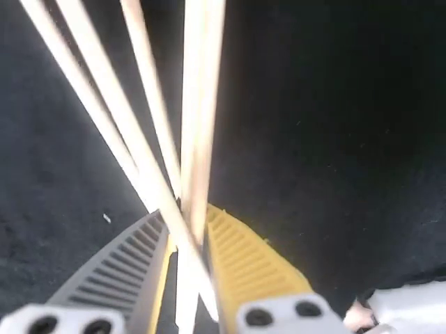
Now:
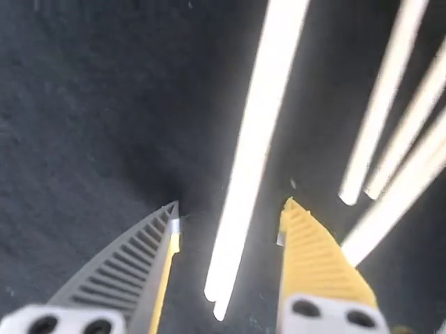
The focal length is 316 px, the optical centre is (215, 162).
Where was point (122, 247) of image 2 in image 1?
on the gripper
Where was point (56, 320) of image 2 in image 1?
on the gripper
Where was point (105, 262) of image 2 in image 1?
on the gripper
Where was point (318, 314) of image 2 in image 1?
on the gripper
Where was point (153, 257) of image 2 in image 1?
on the gripper
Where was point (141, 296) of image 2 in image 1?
on the gripper
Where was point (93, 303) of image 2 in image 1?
on the gripper
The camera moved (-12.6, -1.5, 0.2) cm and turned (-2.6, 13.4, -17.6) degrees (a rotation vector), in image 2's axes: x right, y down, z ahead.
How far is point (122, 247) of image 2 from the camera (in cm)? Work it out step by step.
Same point in image 1: it moves with the camera, so can't triangulate
Depth ≈ 9.8 cm
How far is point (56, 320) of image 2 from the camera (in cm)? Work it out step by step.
Same point in image 1: it moves with the camera, so can't triangulate
Depth ≈ 6.9 cm
